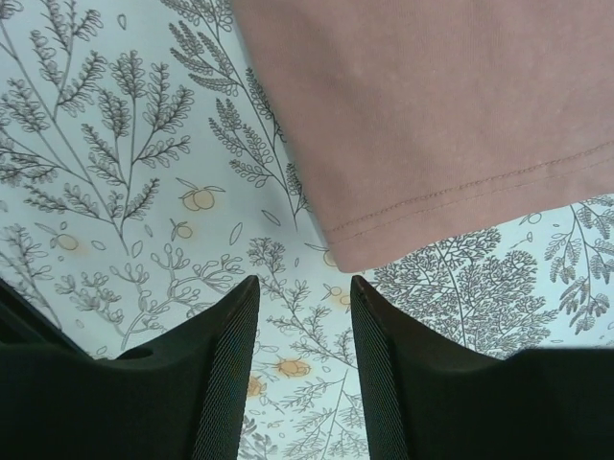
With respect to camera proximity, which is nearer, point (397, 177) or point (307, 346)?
point (397, 177)

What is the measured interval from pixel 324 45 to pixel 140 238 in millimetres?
114

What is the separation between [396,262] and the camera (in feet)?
0.605

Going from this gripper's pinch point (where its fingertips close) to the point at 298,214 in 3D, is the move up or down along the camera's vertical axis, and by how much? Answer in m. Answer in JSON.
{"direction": "up", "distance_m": 0.028}

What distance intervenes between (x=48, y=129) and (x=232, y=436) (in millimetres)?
128

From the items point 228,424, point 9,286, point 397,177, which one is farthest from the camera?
point 9,286

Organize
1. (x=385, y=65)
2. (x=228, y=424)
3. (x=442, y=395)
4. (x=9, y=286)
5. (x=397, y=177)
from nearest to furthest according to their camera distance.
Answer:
1. (x=442, y=395)
2. (x=228, y=424)
3. (x=385, y=65)
4. (x=397, y=177)
5. (x=9, y=286)

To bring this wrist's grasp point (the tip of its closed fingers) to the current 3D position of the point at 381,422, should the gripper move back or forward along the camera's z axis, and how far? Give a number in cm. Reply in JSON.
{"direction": "back", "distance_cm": 6.6}

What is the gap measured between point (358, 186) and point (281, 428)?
0.213 metres

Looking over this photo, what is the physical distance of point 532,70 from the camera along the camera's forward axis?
0.131 m

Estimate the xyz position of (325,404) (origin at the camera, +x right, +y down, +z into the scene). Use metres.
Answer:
(0.013, 0.120, 0.264)

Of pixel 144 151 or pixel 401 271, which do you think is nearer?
pixel 144 151

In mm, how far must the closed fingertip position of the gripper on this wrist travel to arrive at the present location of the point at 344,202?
40

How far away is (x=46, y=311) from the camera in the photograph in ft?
0.654

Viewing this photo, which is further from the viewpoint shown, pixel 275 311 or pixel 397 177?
pixel 275 311

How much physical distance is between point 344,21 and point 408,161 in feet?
0.189

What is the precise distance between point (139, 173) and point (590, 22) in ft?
0.557

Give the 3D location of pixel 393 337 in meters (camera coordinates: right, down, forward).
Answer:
(0.019, 0.023, 0.085)

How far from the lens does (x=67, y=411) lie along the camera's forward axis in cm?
3.7

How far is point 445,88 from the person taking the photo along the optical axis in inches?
5.30

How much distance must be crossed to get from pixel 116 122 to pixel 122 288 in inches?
3.53

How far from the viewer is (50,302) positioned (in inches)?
7.70

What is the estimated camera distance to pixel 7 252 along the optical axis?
6.87 inches

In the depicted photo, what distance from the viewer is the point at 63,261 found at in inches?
7.03

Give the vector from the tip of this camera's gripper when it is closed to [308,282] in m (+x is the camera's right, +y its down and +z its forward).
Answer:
(0.002, 0.005, 0.042)

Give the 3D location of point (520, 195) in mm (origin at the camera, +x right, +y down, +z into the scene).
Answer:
(92, -17, 162)

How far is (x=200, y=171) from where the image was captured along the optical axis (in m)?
0.152
